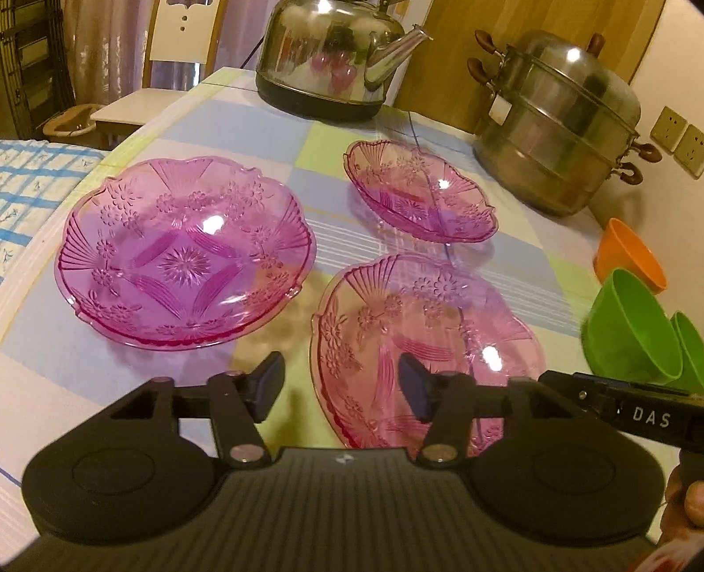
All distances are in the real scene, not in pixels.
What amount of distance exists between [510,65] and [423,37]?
189mm

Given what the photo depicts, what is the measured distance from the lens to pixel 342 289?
21.0 cm

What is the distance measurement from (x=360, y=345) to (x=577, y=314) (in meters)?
0.290

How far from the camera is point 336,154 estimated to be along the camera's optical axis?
397mm

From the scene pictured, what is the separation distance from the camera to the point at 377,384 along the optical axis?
213 millimetres

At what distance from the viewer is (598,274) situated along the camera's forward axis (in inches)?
16.30

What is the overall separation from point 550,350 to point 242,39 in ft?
5.137

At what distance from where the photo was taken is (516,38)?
0.453 m

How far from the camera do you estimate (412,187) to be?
38.9cm

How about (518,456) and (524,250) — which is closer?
(518,456)

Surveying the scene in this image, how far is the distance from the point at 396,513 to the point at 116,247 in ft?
0.830

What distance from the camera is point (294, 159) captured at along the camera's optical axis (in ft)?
1.179

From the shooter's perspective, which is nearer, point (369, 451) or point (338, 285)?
point (369, 451)

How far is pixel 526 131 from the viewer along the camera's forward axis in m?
0.409

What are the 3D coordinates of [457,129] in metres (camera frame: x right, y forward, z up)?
(0.227, 0.622, 0.331)

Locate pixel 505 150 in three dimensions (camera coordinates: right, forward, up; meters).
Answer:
(0.245, 0.452, 0.213)

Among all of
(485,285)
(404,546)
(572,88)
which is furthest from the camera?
(572,88)
